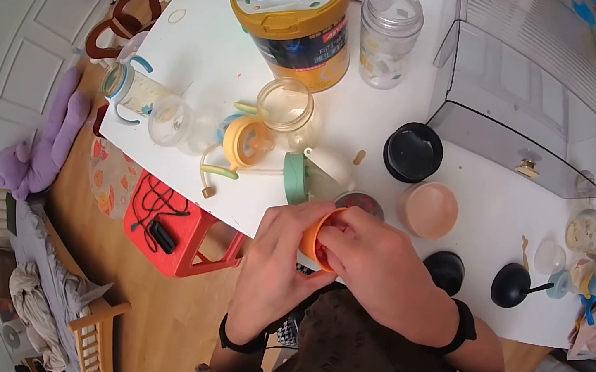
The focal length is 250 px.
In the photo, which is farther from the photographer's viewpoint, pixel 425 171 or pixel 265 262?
pixel 425 171

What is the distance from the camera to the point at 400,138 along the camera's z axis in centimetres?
32.1

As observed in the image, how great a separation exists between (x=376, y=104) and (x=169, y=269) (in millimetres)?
717

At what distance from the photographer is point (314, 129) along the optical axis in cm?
35.4

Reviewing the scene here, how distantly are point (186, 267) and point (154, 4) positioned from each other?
44.73 inches

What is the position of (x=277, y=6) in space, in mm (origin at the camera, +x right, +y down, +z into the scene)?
(-22, -169, 195)

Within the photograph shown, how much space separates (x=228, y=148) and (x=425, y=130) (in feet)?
0.833

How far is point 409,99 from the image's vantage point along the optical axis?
0.333 m

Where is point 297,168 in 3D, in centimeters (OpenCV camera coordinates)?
(-0.1, -2.0, 28.9)

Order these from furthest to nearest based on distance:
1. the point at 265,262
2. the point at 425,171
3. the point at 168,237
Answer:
1. the point at 168,237
2. the point at 425,171
3. the point at 265,262

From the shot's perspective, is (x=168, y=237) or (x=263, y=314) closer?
(x=263, y=314)

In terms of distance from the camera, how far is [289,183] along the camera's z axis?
0.289 m

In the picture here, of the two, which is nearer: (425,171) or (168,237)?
(425,171)

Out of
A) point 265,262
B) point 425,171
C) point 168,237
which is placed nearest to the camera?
point 265,262

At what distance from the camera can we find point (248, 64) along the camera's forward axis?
0.380m

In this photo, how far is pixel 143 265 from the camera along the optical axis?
120.7cm

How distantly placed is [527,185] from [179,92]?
24.25 inches

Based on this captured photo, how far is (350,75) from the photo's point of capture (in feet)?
1.135

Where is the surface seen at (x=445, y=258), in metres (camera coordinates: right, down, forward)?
(0.205, 0.106, 0.301)

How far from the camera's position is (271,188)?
1.200ft

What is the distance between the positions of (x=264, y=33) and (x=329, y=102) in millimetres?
162

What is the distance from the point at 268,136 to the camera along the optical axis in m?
0.319

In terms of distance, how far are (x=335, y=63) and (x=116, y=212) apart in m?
1.582
